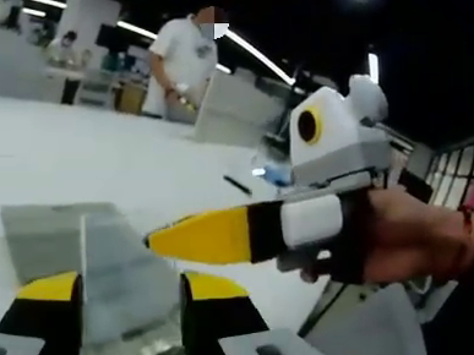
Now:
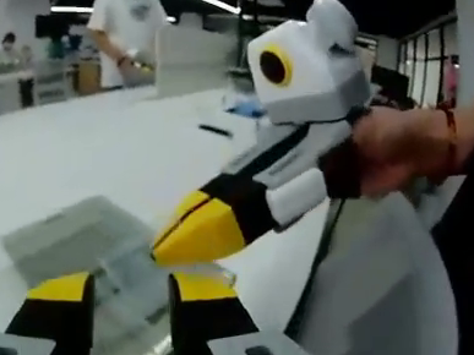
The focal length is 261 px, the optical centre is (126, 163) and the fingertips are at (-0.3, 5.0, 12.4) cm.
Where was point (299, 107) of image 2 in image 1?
[323, 163]
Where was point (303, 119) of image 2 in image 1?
[325, 176]
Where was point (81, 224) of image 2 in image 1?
[84, 223]
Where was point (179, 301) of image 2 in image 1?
[190, 300]
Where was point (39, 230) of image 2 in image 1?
[42, 215]
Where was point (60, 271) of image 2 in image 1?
[50, 258]
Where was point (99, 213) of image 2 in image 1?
[106, 219]
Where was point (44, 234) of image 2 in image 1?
[46, 220]
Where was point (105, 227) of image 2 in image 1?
[108, 233]
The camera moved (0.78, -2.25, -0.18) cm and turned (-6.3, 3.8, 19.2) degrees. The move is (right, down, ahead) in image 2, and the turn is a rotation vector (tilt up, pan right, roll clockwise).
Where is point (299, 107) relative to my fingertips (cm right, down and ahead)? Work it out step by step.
In image 1: (323, 163)
Lens distortion: too large to triangulate
Estimated depth ≈ 13.6 cm
Right of the camera ≈ 10.9 cm
Down from the camera ≈ -3.6 cm
From the fingertips = (right, down, depth) - fingertips = (10.9, -3.6, 13.6) - (-0.3, 5.0, 12.4) = (11.2, -8.6, 1.2) cm
Would closing now pinch that exact spot? no
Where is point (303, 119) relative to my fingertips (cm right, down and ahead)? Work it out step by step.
In image 1: (325, 176)
Lens distortion: too large to triangulate
Estimated depth ≈ 13.9 cm
Right of the camera ≈ 11.4 cm
Down from the camera ≈ -2.8 cm
From the fingertips = (right, down, depth) - fingertips = (11.4, -2.8, 13.9) - (-0.3, 5.0, 12.4) = (11.7, -7.8, 1.5) cm
Would closing now pinch that exact spot? no
